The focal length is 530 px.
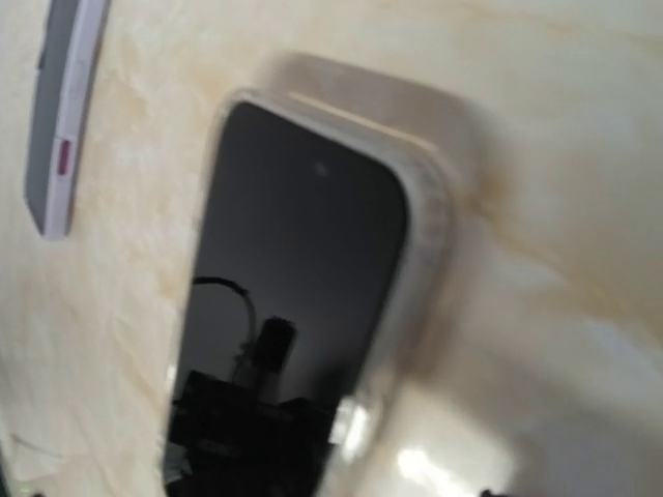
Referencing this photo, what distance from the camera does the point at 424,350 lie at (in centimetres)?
10.6

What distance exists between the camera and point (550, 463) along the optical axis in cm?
8.6

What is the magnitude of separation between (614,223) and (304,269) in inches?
2.48

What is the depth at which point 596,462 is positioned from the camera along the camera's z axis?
8.0 centimetres

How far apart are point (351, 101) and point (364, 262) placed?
1.55 inches

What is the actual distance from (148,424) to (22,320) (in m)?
0.25

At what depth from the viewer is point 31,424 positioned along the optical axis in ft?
1.29

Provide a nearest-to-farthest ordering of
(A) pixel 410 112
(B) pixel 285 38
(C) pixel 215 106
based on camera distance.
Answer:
(A) pixel 410 112 < (B) pixel 285 38 < (C) pixel 215 106

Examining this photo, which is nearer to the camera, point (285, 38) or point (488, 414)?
point (488, 414)

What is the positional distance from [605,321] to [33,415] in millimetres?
435

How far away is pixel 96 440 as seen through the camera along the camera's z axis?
0.26 meters

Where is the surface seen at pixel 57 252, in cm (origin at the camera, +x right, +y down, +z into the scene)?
(-16.1, 0.2, 29.6)

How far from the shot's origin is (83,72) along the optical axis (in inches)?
9.27

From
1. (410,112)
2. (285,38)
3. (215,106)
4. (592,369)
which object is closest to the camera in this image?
(592,369)

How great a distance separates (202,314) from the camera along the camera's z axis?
14.9 centimetres

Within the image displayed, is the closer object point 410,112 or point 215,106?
point 410,112

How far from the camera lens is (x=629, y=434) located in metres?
0.08

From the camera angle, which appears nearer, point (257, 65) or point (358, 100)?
point (358, 100)

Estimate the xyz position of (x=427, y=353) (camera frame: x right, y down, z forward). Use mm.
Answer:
(20, 21, 105)

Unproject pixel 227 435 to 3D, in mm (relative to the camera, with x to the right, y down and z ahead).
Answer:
(-28, 53, 145)

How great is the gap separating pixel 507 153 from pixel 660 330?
4.0 centimetres

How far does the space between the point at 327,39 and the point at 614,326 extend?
8.9 cm

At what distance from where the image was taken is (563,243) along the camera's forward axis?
8.4cm
